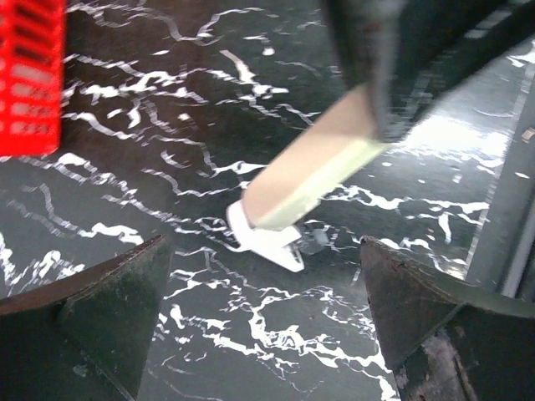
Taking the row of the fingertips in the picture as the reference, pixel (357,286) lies below it.
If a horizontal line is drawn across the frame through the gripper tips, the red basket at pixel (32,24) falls above it.
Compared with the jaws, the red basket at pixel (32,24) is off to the left.
